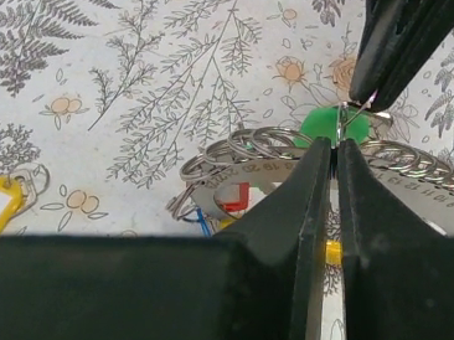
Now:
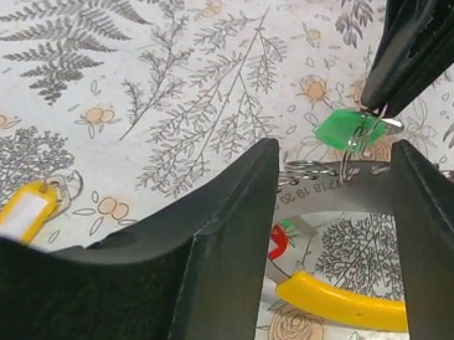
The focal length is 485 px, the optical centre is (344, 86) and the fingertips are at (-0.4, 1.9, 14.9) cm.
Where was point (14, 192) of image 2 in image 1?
out of view
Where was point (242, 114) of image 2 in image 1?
[216, 99]
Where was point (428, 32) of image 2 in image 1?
[415, 2]
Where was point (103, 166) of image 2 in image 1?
[71, 159]
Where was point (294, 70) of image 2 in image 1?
[270, 51]
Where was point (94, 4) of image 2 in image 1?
out of view
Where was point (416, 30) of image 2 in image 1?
[400, 2]
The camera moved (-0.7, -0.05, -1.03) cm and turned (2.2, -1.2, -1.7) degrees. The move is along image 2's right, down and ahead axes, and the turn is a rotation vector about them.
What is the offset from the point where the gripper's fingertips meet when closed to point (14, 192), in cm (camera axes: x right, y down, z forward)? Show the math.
Same point in image 1: out of view, so can't triangulate
Depth ≈ 25.2 cm
Right of the camera ≈ -17.4 cm
Down from the camera ≈ 5.6 cm
From the fingertips = (right, down, depth) - fingertips = (-17.4, 5.6, 25.2) - (-0.4, 1.9, 14.9) = (-17.0, 3.7, 10.3) cm
Would closing now pinch that exact spot? no
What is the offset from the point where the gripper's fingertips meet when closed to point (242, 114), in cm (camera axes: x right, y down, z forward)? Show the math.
Same point in image 1: (216, 99)
Lens distortion: small
Corrected for the turn = (216, 99) rotated by (-2.2, 1.2, 1.7) degrees = (226, 114)
Disparity in x = 226 - 242 = -16 px
Pixels from centre = 226 - 344 = -118 px
Depth = (focal length × move right - pixels from centre × move ahead) / disparity = (485 × (-0.7) - (-118) × (-1.03)) / (-16) = (-339.5 - 121.54) / (-16) = -461.04 / (-16) = 28.8 cm
Right of the camera = (x - centre x) × depth / focal length = (242 - 344) × 28.8 / 485 = -6.1 cm
Down from the camera = (y - centre y) × depth / focal length = (114 - 86) × 28.8 / 485 = 1.7 cm
From the fingertips = (right, down, depth) - fingertips = (-6.1, 1.7, 28.8) - (-0.4, 1.9, 14.9) = (-5.7, -0.2, 13.9) cm
Would closing now pinch that exact spot? no
